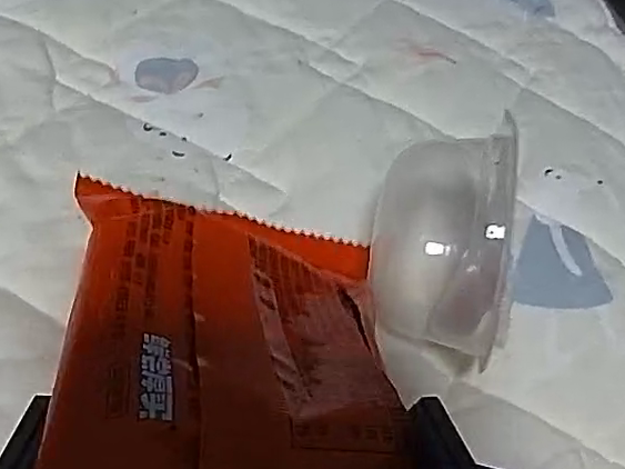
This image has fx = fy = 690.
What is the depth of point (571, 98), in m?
0.286
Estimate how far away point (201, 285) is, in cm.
13.8
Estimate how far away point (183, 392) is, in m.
0.109
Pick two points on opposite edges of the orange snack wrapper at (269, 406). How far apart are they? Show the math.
Actual span ≈ 6.0 cm
Edge pixels: (58, 373), (406, 429)
Span in pixels = √((406 - 58)² + (429 - 373)²) = 352 px
